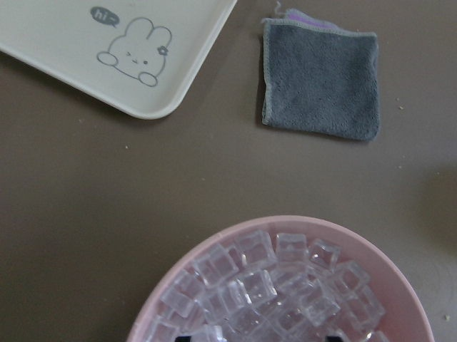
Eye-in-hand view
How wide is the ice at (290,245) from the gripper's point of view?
roughly 2.3 centimeters

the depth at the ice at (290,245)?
23.6 centimeters, roughly.

